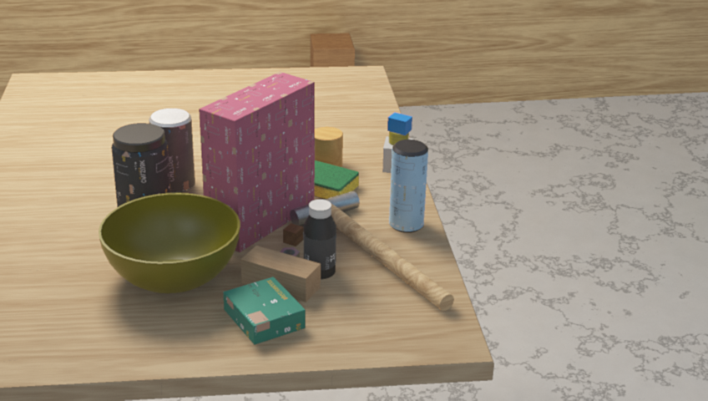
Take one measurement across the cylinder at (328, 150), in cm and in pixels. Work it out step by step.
Physical size ≈ 6.1 cm
Endpoints: (328, 127), (328, 163)
Apparent size = 163 − 127 = 36 px
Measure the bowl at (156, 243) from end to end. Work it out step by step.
Physical size ≈ 18.9 cm
Endpoints: (100, 243), (236, 243)
Apparent size = 236 − 100 = 136 px
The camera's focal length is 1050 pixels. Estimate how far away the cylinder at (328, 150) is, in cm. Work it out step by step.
Distance from the camera = focal length × physical size / apparent size = 1050 × 6.1 / 36 = 177.9 cm
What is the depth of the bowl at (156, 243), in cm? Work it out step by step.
Distance from the camera = focal length × physical size / apparent size = 1050 × 18.9 / 136 = 145.9 cm
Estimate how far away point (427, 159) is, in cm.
153.3
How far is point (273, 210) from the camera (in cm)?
155.6
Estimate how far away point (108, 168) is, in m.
1.743
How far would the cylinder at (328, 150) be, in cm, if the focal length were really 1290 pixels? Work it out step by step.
Distance from the camera = focal length × physical size / apparent size = 1290 × 6.1 / 36 = 218.6 cm
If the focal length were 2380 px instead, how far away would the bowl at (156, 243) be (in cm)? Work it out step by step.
Distance from the camera = focal length × physical size / apparent size = 2380 × 18.9 / 136 = 330.8 cm
